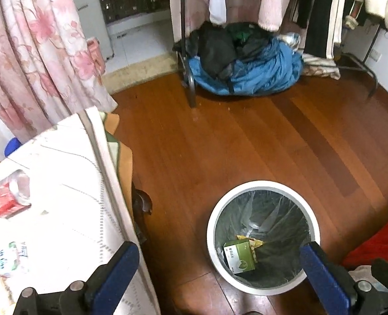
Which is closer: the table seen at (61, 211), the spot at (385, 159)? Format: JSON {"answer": "table seen at (61, 211)"}
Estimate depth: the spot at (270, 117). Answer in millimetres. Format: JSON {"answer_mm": 918}
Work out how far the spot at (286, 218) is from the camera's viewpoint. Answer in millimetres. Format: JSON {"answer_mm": 457}
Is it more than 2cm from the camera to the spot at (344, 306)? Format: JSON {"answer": true}
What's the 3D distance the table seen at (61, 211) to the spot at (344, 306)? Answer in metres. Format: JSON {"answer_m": 0.342}
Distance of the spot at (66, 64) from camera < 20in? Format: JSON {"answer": false}
